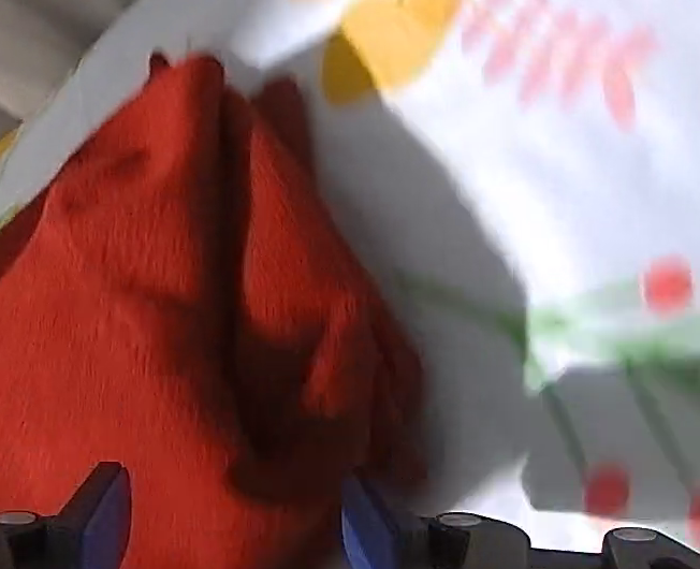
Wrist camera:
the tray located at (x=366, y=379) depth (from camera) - not visible
